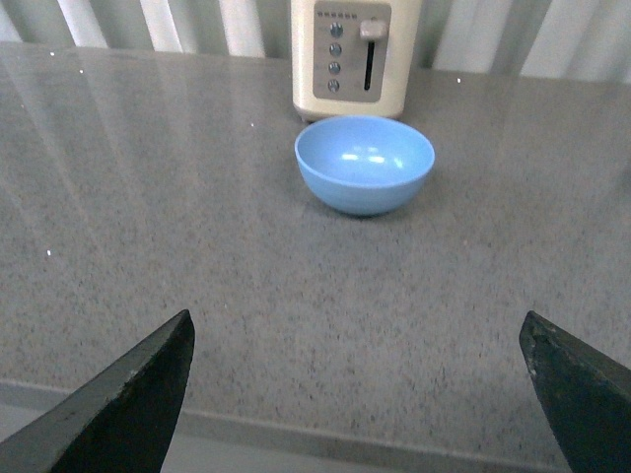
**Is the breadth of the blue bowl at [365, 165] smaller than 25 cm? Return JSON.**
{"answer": true}

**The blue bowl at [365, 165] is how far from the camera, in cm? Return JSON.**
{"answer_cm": 43.0}

